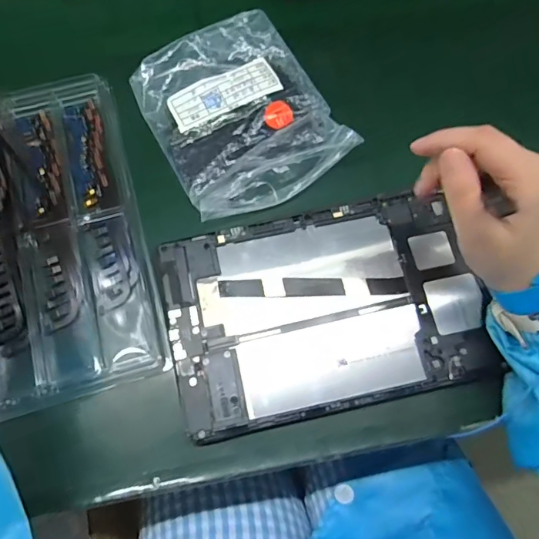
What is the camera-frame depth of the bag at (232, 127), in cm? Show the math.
Opposite edges: (192, 32), (288, 200)
Physical size across the line of sight ~ 16.5 cm
Size in pixels = sqrt((288 - 192)**2 + (200 - 32)**2) = 193 px
Focal length ~ 460 px
Distance = focal length * physical size / size in pixels = 460 * 16.5 / 193 = 39.3 cm
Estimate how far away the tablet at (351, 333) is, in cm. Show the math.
Opposite edges: (172, 359), (483, 288)
Physical size across the line of sight ~ 23.6 cm
Size in pixels = sqrt((483 - 172)**2 + (359 - 288)**2) = 319 px
Distance = focal length * physical size / size in pixels = 460 * 23.6 / 319 = 34.0 cm
